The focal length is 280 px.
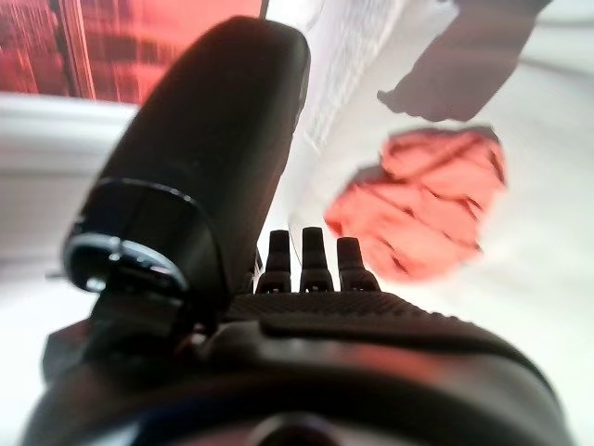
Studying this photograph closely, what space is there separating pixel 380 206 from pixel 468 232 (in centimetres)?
8.7

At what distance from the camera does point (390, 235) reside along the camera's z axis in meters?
0.32

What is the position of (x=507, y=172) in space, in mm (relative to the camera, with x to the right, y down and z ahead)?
(224, -47, 270)

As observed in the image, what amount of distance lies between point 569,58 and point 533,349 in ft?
0.96

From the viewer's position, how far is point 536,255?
0.24 m

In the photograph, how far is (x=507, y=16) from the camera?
0.33 m

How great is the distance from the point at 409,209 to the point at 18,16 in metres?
1.62

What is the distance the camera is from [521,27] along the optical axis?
1.037 ft

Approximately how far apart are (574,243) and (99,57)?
172.8 cm

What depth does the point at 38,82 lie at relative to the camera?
1278 millimetres

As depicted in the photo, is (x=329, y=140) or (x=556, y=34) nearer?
(x=556, y=34)

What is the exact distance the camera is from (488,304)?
0.879 ft

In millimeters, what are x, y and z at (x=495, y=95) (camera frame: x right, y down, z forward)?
(236, -135, 300)

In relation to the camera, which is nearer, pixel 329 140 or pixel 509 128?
pixel 509 128

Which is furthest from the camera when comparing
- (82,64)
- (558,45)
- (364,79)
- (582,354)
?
(82,64)

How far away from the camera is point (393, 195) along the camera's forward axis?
0.31 m

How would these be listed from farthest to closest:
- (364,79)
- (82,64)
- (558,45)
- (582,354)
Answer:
(82,64) > (364,79) > (558,45) > (582,354)

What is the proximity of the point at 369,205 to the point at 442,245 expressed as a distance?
0.278ft

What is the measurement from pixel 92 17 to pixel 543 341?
1714 mm

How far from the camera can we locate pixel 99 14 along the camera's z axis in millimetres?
1209

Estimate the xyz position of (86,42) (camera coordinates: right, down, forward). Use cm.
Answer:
(-84.8, -80.7, 125.8)

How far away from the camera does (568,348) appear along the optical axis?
21.7cm

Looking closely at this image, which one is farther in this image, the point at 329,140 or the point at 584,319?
the point at 329,140
